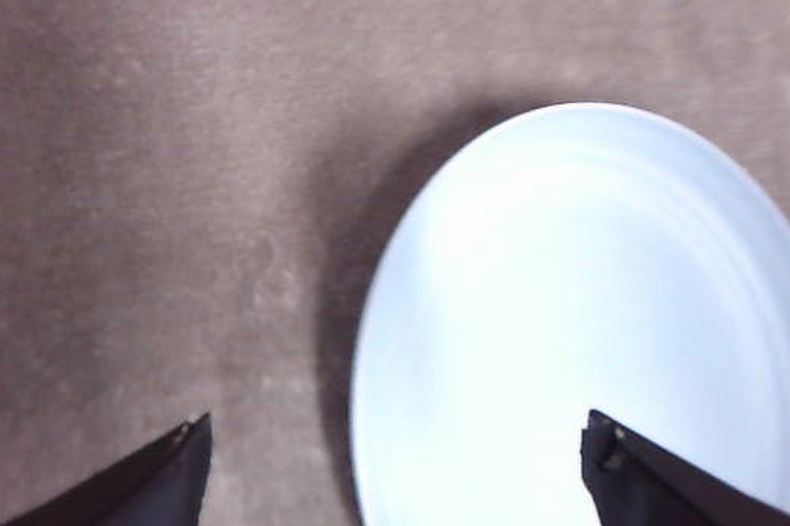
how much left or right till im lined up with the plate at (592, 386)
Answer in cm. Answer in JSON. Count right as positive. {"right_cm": 6.7}
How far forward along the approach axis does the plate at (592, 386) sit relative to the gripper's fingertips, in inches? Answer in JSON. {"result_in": 3.9}
